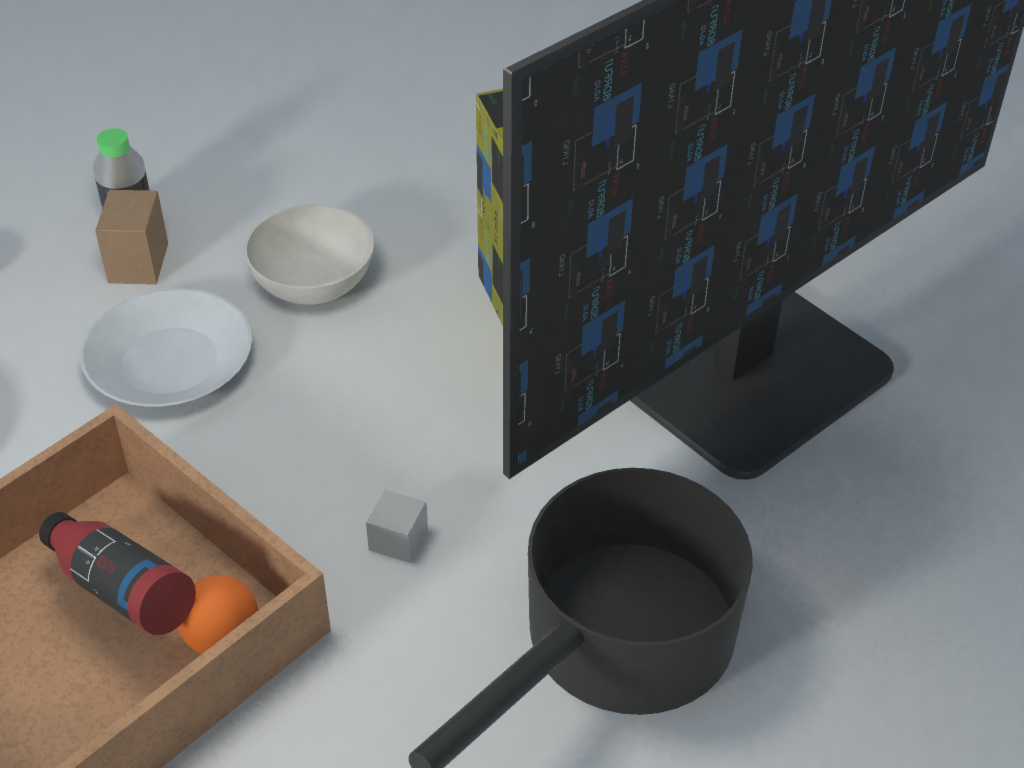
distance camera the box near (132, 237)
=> 1.47 meters.
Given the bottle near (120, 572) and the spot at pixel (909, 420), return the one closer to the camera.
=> The bottle near (120, 572).
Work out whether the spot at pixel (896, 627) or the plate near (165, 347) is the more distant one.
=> The plate near (165, 347).
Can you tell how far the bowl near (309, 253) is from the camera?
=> 1.54 meters.
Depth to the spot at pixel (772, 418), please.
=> 1.38 meters.
